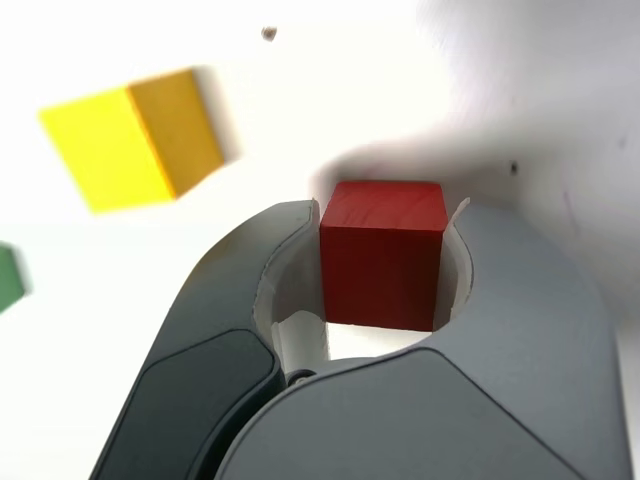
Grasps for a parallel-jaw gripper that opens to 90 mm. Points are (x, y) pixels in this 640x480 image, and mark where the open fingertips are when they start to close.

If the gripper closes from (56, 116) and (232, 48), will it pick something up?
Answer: Yes

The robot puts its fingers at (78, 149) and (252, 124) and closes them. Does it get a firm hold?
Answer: Yes

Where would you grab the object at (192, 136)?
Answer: [[143, 20], [204, 213]]

